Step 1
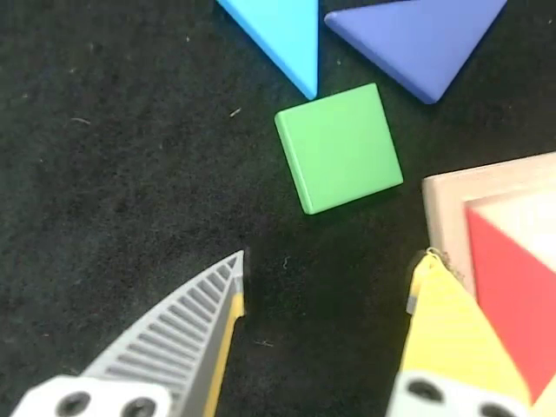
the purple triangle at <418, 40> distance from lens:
13.1 centimetres
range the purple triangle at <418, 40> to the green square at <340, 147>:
4.4 centimetres
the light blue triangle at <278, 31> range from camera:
12.5 centimetres
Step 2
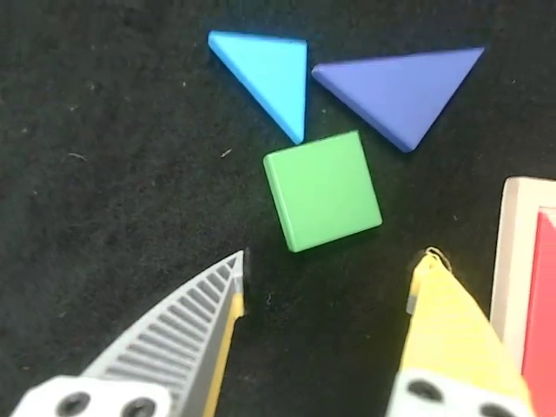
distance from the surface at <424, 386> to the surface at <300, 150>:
8.5 centimetres
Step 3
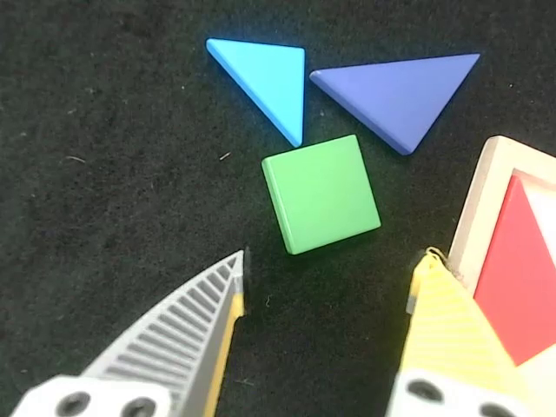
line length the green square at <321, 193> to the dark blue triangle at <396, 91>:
4.6 centimetres
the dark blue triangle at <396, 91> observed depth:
14.4 centimetres
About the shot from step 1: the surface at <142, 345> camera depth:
9.0 centimetres
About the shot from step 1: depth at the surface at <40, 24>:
12.5 centimetres
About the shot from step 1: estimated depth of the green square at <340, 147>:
13.1 centimetres
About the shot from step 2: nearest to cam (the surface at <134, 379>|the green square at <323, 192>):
the surface at <134, 379>
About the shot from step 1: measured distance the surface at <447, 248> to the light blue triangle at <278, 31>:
9.3 centimetres
